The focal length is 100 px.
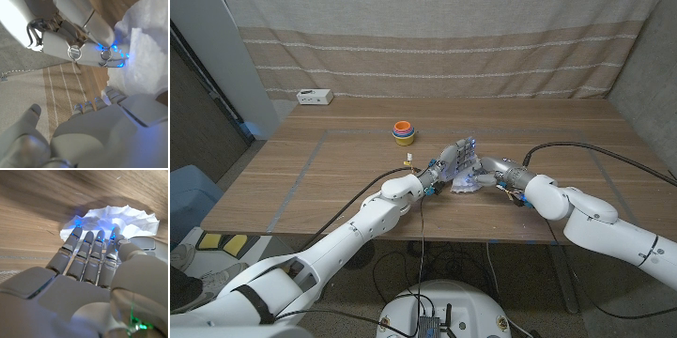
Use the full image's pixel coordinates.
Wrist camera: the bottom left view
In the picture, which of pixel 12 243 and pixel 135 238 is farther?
pixel 12 243

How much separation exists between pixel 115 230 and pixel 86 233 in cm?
4.0

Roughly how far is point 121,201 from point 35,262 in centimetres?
39.7

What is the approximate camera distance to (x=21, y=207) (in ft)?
0.500

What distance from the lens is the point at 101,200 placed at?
13.7cm

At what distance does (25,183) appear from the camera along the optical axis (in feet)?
0.397

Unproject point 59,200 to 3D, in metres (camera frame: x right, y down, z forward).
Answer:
(-0.030, -0.063, 0.139)

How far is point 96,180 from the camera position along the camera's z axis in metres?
0.112

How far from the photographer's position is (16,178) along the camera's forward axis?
11.6cm

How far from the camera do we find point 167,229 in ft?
0.661

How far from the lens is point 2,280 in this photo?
1.859 feet

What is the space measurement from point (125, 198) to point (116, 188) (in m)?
0.021

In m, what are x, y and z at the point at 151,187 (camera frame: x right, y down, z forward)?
(0.079, -0.072, 0.116)

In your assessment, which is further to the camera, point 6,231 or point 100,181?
point 6,231

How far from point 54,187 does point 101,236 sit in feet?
0.249

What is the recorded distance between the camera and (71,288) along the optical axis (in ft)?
0.220

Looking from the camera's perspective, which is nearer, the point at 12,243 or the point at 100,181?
the point at 100,181
